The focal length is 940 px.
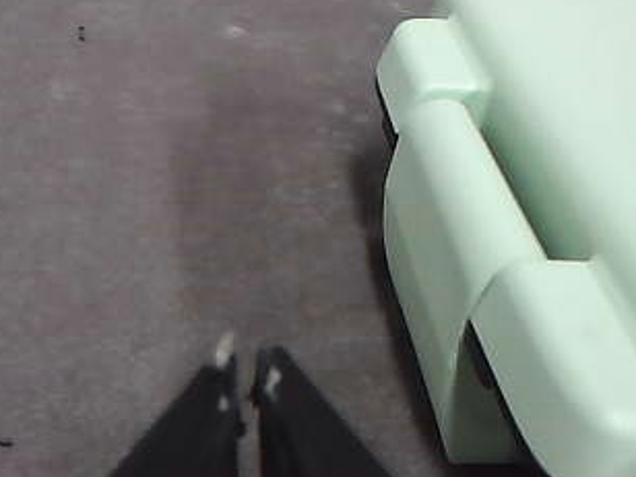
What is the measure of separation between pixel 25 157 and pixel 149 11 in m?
0.146

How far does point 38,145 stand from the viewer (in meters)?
0.360

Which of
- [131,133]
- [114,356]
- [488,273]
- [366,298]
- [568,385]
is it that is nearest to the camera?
[568,385]

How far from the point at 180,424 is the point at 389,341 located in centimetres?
20.5

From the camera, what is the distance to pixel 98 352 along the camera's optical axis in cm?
28.0

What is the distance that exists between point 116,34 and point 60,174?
121 mm

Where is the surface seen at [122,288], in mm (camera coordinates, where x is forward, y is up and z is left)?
(303, -16, 63)

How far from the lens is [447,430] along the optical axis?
0.837ft

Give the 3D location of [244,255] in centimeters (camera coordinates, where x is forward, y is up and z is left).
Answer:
(32.4, -0.6, 2.5)

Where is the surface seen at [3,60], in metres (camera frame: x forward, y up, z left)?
(0.408, 0.080, 0.141)

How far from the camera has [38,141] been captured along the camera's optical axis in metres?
0.362

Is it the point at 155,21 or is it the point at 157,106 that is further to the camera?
the point at 155,21

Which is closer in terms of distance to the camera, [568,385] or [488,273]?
[568,385]

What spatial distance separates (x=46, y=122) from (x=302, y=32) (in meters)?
0.153

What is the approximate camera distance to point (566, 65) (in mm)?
275

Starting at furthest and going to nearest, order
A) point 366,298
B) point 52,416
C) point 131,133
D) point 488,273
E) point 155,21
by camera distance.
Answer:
point 155,21
point 131,133
point 366,298
point 52,416
point 488,273

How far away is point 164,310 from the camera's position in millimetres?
298

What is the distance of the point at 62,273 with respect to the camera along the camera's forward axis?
304 mm

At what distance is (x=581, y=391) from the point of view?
18.7 cm

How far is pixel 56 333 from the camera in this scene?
0.931ft

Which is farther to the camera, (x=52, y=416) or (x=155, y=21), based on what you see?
(x=155, y=21)

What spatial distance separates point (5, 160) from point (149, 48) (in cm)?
11.2

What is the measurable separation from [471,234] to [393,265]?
0.067 m
